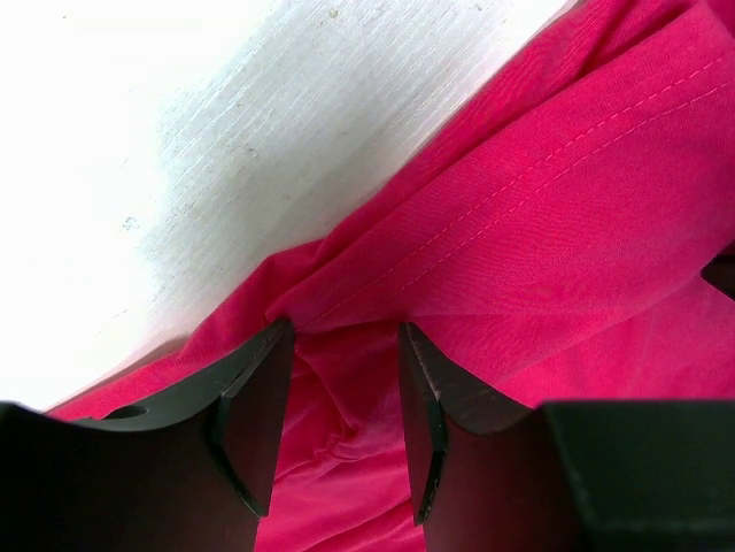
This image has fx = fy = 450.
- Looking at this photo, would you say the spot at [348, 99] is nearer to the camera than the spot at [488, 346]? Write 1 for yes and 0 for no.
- 1
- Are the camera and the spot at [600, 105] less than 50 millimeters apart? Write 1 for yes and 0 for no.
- 0
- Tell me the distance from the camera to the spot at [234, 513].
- Depth: 85 millimeters.
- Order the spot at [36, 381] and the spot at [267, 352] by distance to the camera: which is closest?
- Looks like the spot at [267, 352].
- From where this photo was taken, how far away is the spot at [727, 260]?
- Roughly 170 millimeters.
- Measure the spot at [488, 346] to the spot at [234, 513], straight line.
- Just about 110 millimeters.
